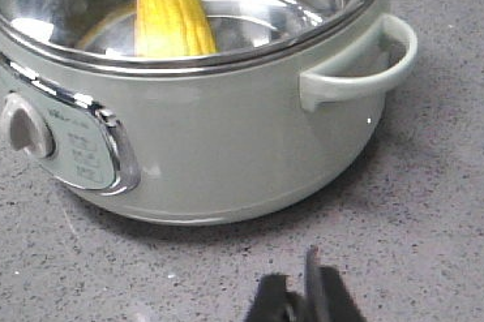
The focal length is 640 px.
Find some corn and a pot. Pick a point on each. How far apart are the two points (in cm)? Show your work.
Corn: at (172, 29), depth: about 39.8 cm
Pot: at (228, 134), depth: about 33.1 cm
Gap across the image: about 7.8 cm
Depth gap = 39.8 - 33.1 = 6.7 cm
Straight-line distance = sqrt(gap across the image^2 + depth gap^2) = sqrt(7.8^2 + 6.7^2) = 10.3 cm
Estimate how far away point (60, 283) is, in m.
0.381
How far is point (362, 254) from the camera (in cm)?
39.1
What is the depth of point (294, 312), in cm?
9.7
